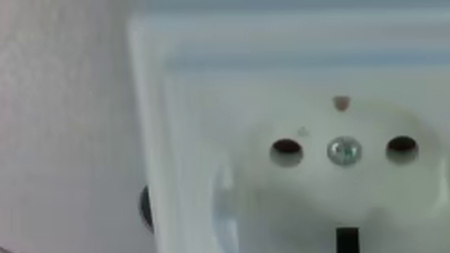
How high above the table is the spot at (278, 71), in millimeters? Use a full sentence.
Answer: Measured up from the table, the spot at (278, 71) is at 45 millimetres.
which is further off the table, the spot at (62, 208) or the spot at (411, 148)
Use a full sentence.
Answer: The one that's higher is the spot at (411, 148).
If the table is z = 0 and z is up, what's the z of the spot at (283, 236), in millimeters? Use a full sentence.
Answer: The spot at (283, 236) is 37 millimetres above the table.
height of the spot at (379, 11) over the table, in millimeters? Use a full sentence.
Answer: The spot at (379, 11) is 40 millimetres above the table.
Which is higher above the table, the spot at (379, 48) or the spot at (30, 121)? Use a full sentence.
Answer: The one that's higher is the spot at (379, 48).
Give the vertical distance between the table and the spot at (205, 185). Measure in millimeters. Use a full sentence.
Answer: Relative to the table, the height of the spot at (205, 185) is 46 millimetres.
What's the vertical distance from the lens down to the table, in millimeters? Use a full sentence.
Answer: The lens's height over the table is 187 millimetres.
